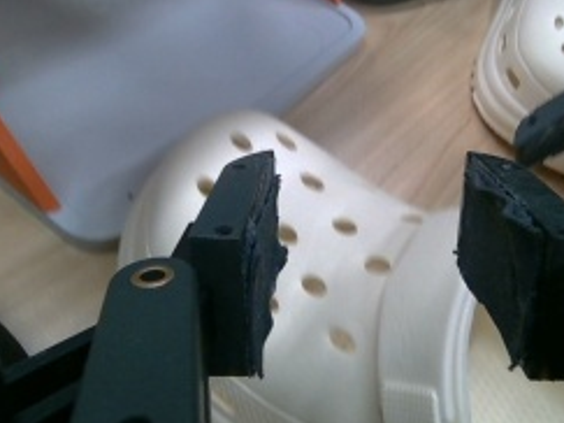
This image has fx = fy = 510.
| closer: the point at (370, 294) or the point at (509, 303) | The point at (509, 303) |
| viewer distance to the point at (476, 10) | 40.1cm |
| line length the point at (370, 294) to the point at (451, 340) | 3.1cm |
